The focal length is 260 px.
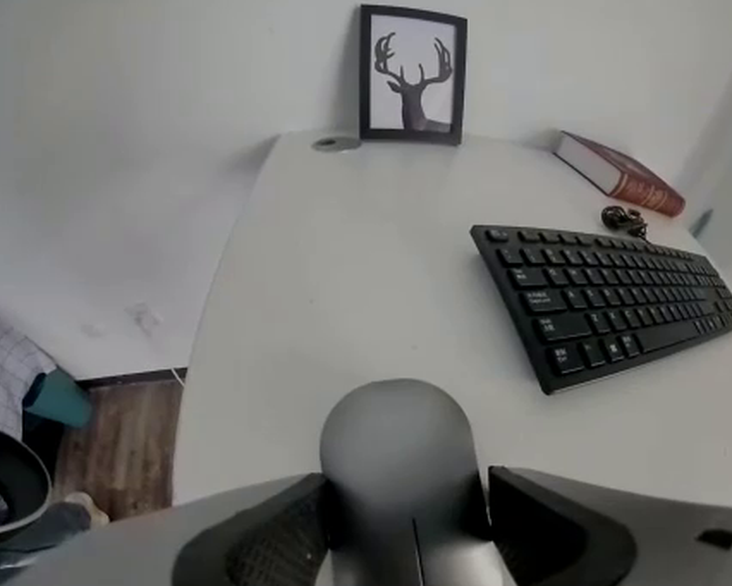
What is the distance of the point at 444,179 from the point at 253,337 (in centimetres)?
25.4

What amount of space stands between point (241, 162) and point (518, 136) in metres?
0.497

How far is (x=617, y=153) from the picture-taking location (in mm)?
376

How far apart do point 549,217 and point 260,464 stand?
324 mm

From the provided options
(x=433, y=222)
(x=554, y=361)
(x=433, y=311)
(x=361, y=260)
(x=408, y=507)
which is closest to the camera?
(x=408, y=507)

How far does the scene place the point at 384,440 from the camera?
95 mm

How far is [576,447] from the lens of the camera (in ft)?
0.294

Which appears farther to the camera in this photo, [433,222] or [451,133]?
[451,133]

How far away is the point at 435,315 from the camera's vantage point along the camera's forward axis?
0.149m

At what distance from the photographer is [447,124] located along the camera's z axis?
13.98 inches

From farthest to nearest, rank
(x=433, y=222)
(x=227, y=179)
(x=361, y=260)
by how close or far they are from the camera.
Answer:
(x=227, y=179) → (x=433, y=222) → (x=361, y=260)

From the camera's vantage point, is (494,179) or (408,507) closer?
(408,507)

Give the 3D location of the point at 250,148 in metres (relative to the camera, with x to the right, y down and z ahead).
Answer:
(-0.196, -0.245, 0.413)

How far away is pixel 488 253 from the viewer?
0.530 feet

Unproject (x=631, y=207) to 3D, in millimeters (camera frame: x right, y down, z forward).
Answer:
(435, -171, 307)

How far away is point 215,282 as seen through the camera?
0.575 feet

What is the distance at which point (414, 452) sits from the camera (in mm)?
91

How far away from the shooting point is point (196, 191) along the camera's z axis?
1.471 ft

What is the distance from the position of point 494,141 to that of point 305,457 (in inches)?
20.85

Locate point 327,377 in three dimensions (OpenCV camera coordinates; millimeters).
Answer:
(-20, 42, 125)

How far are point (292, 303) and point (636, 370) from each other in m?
0.234

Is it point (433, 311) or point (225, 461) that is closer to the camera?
point (225, 461)

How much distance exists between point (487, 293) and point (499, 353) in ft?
0.153
